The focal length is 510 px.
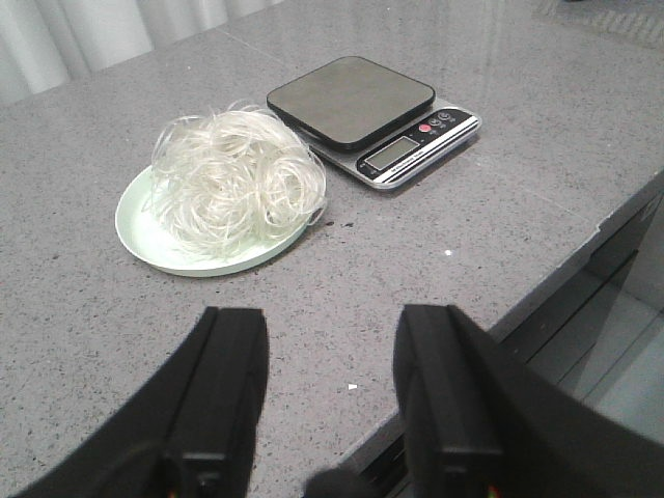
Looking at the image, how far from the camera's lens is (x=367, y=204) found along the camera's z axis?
17.90 inches

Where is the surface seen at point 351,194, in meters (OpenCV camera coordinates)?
(0.017, -0.029, 0.467)

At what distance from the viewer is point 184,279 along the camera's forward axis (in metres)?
0.410

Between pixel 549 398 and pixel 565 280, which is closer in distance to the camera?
pixel 549 398

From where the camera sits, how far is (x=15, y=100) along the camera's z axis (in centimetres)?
68.9

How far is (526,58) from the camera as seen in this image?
62.5 cm

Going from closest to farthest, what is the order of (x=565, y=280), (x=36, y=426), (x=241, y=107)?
(x=36, y=426), (x=565, y=280), (x=241, y=107)

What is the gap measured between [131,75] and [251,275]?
0.436 m

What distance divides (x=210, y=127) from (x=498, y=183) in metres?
0.259

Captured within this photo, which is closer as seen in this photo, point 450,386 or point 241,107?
point 450,386

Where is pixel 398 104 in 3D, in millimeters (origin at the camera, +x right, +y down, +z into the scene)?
(66, -122, 509)

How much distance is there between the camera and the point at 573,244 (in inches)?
15.73

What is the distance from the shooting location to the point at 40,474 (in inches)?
12.09

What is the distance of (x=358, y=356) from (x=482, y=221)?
16.4 cm

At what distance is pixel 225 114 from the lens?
44.0 cm

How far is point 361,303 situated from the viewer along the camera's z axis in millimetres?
377

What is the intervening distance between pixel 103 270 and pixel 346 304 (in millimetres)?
208

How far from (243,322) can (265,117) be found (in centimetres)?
35.7

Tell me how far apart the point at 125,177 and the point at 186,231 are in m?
0.148

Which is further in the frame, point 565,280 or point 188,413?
point 565,280

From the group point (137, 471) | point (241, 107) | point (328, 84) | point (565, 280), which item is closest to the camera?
point (137, 471)

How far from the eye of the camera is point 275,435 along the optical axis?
1.020 feet

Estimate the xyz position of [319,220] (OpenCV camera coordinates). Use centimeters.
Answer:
(-1.2, -0.5, 44.6)
